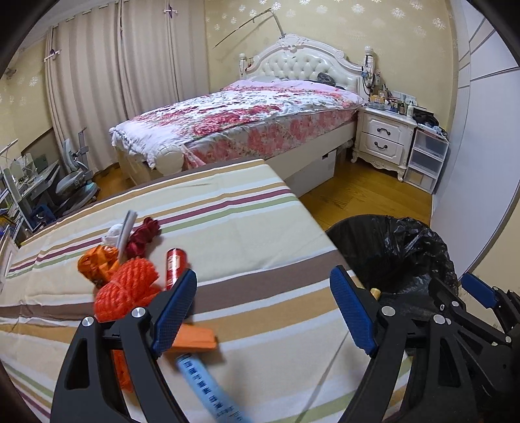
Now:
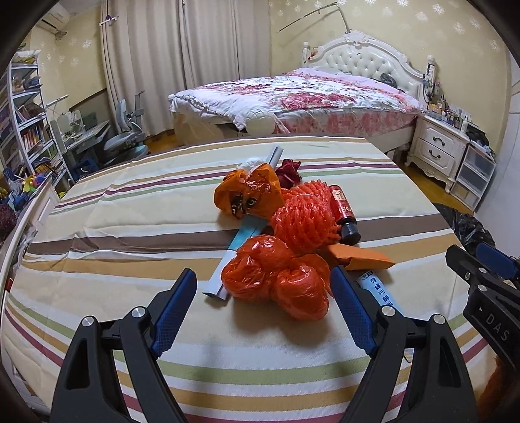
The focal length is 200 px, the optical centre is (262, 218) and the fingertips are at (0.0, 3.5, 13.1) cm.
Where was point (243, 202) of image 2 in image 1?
[98, 279]
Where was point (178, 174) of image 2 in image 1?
[80, 239]
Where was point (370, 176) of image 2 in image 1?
[239, 217]
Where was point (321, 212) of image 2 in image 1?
[118, 304]
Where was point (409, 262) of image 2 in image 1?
[253, 337]
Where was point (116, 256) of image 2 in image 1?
[42, 323]
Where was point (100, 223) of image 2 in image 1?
[33, 291]
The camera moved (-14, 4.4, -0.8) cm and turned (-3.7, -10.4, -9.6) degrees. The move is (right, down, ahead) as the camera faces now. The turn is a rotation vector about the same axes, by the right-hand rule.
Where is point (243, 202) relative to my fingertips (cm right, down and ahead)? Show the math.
Same point in image 1: (98, 279)
Lens distortion: too large to triangulate
Depth ≈ 19.8 cm
Right of the camera = (x − centre x) × depth ÷ focal length = (243 − 262) × 19.8 ÷ 200 = -1.9 cm
Down from the camera = (y − centre y) × depth ÷ focal length = (202 − 218) × 19.8 ÷ 200 = -1.6 cm
From the fingertips = (right, down, depth) − fingertips = (-1.9, -1.6, 19.8) − (0.0, 3.5, 13.1) = (-1.9, -5.1, 6.7) cm
Would the fingertips close on that exact spot? no
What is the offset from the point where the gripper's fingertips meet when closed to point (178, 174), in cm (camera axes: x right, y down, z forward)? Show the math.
Same point in image 1: (80, 239)
Lens distortion: too large to triangulate
Depth ≈ 30.4 cm
Right of the camera ≈ -14.0 cm
Down from the camera ≈ -7.3 cm
From the fingertips = (right, down, depth) − fingertips = (-14.0, -7.3, 30.4) − (0.0, 3.5, 13.1) = (-14.0, -10.8, 17.3) cm
Would the fingertips close on that exact spot? no
